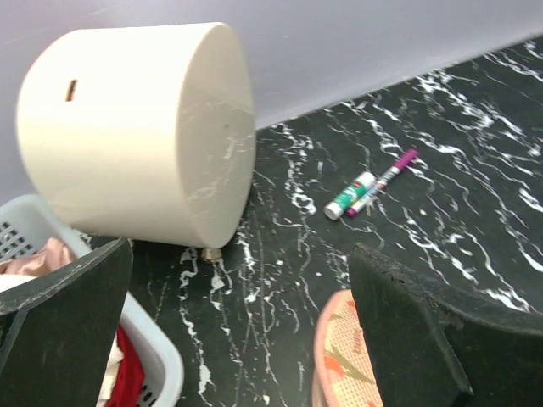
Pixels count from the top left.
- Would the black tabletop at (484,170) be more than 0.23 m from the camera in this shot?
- yes
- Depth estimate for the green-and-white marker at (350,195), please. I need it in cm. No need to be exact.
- 48 cm
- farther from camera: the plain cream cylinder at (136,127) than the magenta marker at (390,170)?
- no
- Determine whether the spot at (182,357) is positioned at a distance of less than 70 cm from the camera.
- yes
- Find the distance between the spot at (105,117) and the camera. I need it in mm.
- 299 mm
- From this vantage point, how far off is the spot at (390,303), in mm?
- 108 mm
